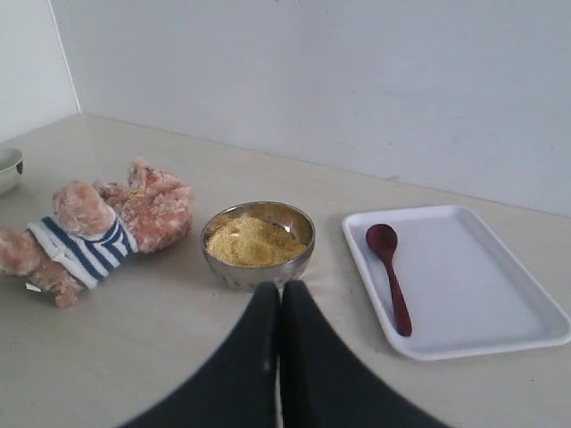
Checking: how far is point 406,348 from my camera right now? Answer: 45.2 cm
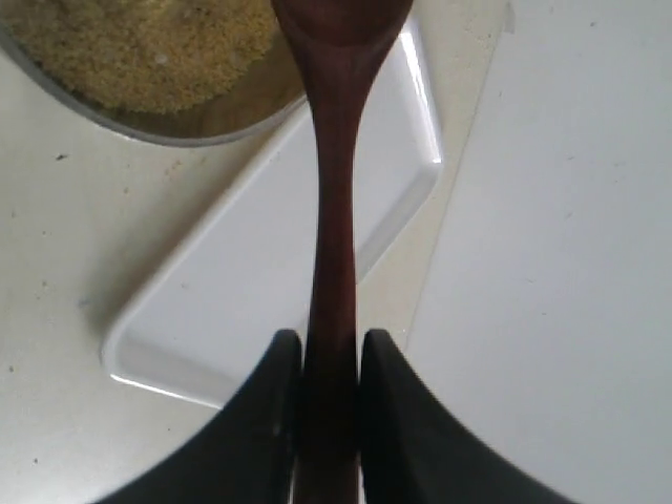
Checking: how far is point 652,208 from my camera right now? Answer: 38.2 cm
